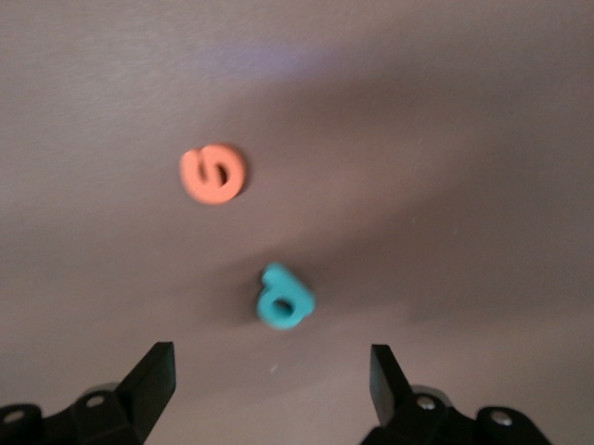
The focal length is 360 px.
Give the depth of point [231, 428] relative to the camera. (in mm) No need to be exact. 221
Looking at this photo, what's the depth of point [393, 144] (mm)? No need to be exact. 155
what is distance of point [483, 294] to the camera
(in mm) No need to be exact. 182
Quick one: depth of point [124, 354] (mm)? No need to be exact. 201
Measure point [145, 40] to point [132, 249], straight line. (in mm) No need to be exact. 95
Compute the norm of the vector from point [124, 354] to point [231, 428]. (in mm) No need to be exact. 80
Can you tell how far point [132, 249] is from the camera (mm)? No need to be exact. 177
